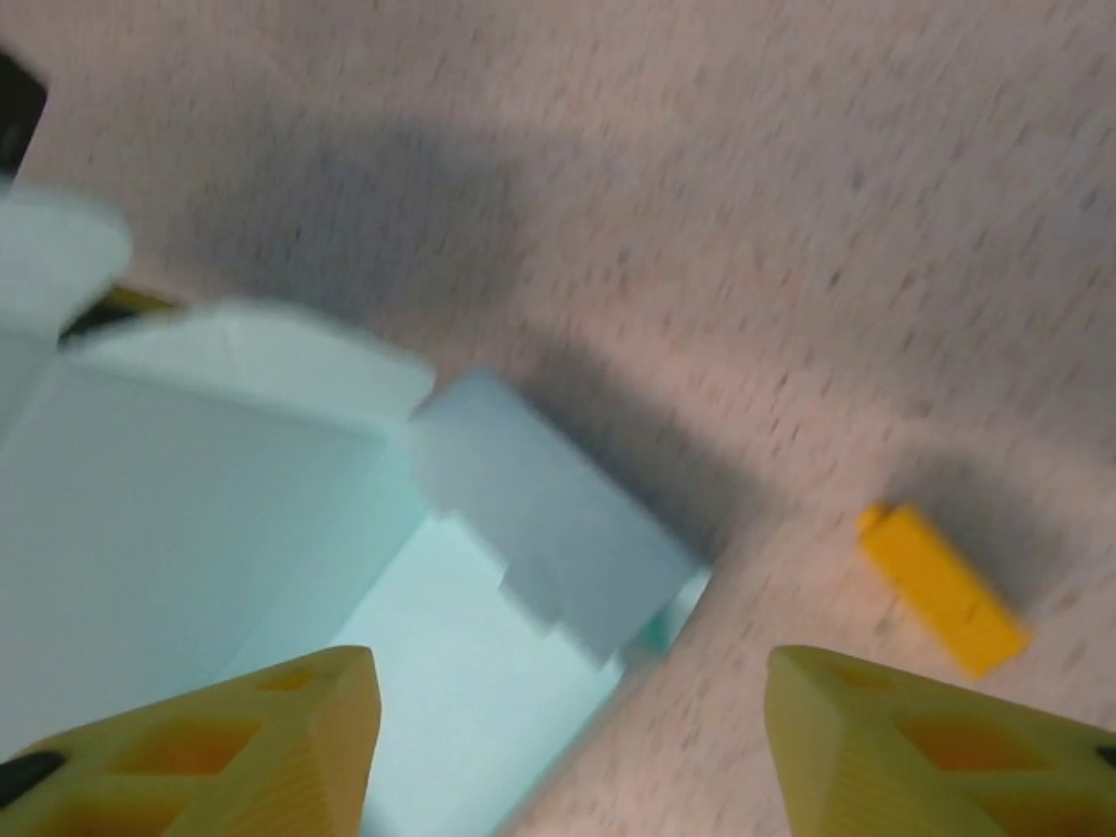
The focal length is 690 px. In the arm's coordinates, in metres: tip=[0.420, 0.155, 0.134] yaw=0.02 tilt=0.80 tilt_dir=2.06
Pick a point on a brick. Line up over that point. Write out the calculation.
Brick: at (942, 592)
Going straight down, the gripper lands at: (746, 629)
Offset right in the image ≈ 0.051 m
Offset up in the image ≈ 0.010 m
Image right, in the arm's axes = (cos(yaw), sin(yaw)) = (cos(0.02), sin(0.02)) = (1.000, 0.020)
Image up, in the arm's axes = (-sin(yaw), cos(yaw)) = (-0.020, 1.000)
Move = offset right · image right + offset up · image up = 0.051 · (1.000, 0.020) + 0.010 · (-0.020, 1.000) = (0.051, 0.011) m
Goal = tip + move = (0.420, 0.155) + (0.051, 0.011) = (0.471, 0.166) m
Length of the move = √(0.051² + 0.011²) = 0.052 m
Lined up before the move (within 0.02 m)? 0.052 ≥ 0.02, so no
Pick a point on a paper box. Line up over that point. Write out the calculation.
Paper box: at (281, 525)
Going straight down, the gripper lands at: (746, 629)
Offset right in the image ≈ -0.130 m
Offset up in the image ≈ 0.032 m
Image right, in the arm's axes = (cos(yaw), sin(yaw)) = (cos(0.02), sin(0.02)) = (1.000, 0.020)
Image up, in the arm's axes = (-sin(yaw), cos(yaw)) = (-0.020, 1.000)
Move = offset right · image right + offset up · image up = -0.130 · (1.000, 0.020) + 0.032 · (-0.020, 1.000) = (-0.131, 0.029) m
Goal = tip + move = (0.420, 0.155) + (-0.131, 0.029) = (0.289, 0.184) m
Length of the move = √((-0.131)² + 0.029²) = 0.134 m
Lined up before the move (within 0.02 m)? 0.134 ≥ 0.02, so no
